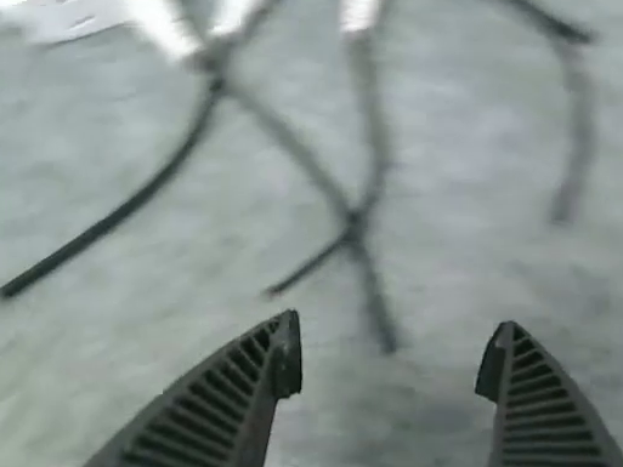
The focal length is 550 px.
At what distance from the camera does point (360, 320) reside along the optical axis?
17.3cm

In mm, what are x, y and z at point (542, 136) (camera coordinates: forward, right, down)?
(201, 87, -37)

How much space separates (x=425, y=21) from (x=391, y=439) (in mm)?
163

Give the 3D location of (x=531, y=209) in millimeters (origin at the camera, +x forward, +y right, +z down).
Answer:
(190, 78, -9)

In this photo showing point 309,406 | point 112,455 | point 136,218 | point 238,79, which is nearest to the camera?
point 112,455

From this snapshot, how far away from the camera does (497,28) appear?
22.3cm

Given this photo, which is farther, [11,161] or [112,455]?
[11,161]

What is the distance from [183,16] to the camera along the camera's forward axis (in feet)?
0.725

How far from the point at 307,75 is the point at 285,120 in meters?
0.022

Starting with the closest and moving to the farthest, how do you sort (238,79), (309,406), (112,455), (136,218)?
(112,455) < (309,406) < (136,218) < (238,79)

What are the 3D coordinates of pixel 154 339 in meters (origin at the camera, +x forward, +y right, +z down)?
(0.171, -0.048, 0.032)

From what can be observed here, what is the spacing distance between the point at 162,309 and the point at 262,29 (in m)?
0.117

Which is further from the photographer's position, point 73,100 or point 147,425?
point 73,100

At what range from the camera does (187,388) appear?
100mm

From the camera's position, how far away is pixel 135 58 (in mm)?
211

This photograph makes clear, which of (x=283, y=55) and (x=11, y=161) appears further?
(x=283, y=55)

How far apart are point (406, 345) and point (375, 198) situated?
52 mm

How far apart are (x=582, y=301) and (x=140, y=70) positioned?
177 millimetres

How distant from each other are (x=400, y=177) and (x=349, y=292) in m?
0.047

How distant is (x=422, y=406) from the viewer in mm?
163

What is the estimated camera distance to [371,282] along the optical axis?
7.03 inches

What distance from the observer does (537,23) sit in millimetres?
224

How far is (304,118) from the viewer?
0.203 metres
